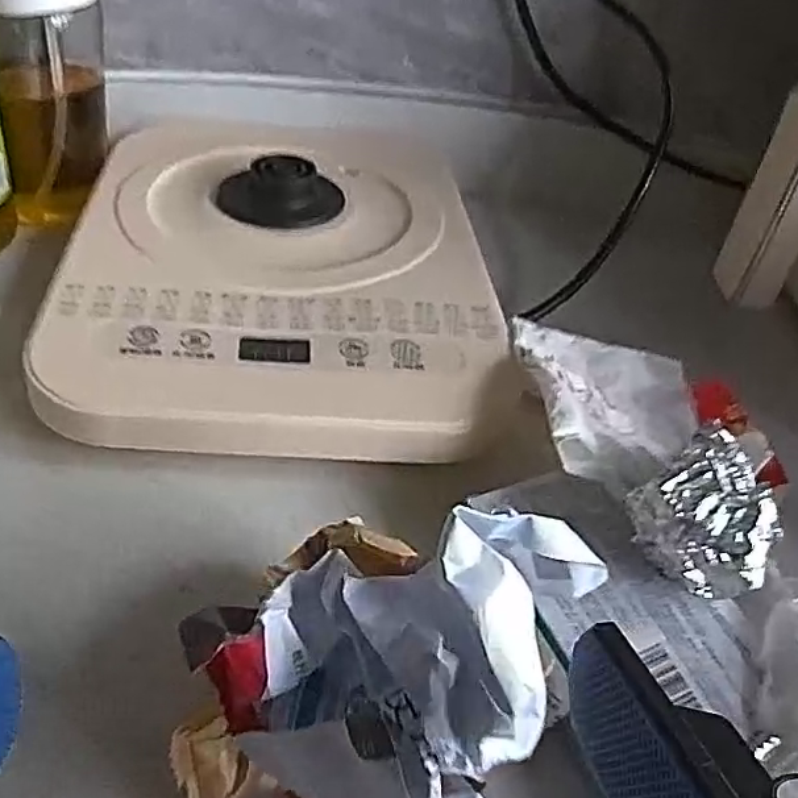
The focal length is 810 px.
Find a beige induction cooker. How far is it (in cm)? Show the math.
Pixel: (279, 291)
Edges: (51, 277), (499, 306)
Span in pixels = sqrt((499 - 51)**2 + (306 - 277)**2) = 449 px
Physical span ~ 16.9 cm
Depth = focal length * physical span / span in pixels = 810 * 16.9 / 449 = 30.5 cm
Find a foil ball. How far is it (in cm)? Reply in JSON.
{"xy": [707, 515], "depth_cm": 19.0}
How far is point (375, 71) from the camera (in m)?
0.400
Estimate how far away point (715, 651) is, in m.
0.196
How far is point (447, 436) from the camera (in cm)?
24.9
